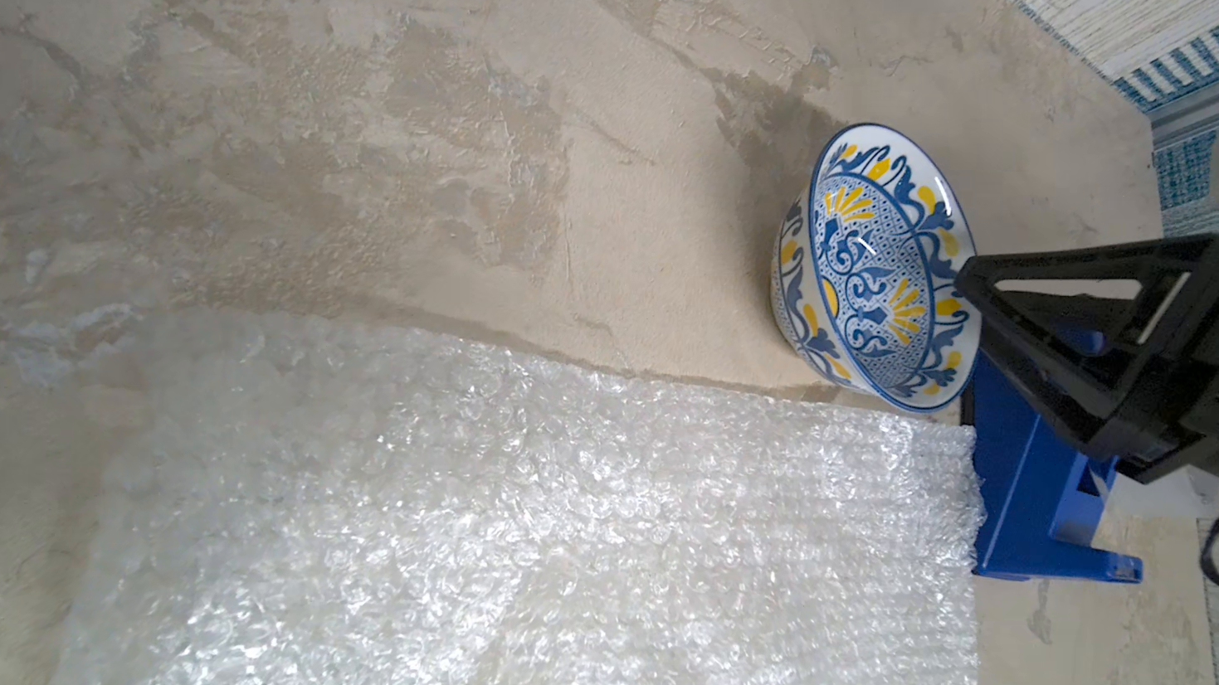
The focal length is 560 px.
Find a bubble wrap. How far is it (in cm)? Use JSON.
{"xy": [607, 603], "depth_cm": 21.0}
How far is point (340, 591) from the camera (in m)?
0.169
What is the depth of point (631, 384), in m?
0.221
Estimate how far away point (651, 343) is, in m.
0.228
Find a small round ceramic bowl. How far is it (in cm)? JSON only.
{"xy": [872, 247], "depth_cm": 28.3}
